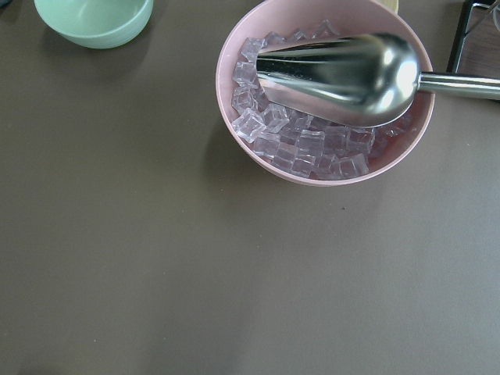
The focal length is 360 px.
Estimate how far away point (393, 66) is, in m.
0.304
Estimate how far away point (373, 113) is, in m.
0.321
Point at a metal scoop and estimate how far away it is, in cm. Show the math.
Position in the image: (360, 80)
Endpoints: (373, 34), (383, 123)
Span in pixels = √((383 − 373)² + (123 − 34)²) = 90 px
True span ≈ 7.8 cm
Distance = focal length × true span ÷ span in pixels = 360 × 7.8 ÷ 90 = 31.2 cm
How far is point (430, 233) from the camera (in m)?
0.392
